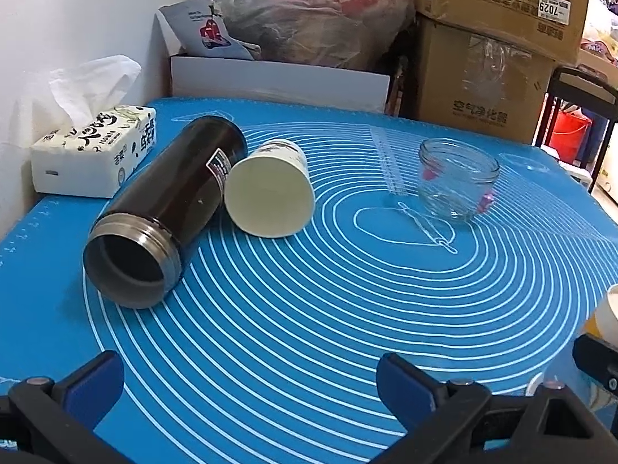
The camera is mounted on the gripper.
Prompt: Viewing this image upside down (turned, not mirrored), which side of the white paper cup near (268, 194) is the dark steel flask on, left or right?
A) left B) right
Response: B) right

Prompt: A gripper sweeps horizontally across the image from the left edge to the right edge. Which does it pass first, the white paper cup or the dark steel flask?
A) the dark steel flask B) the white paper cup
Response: A) the dark steel flask

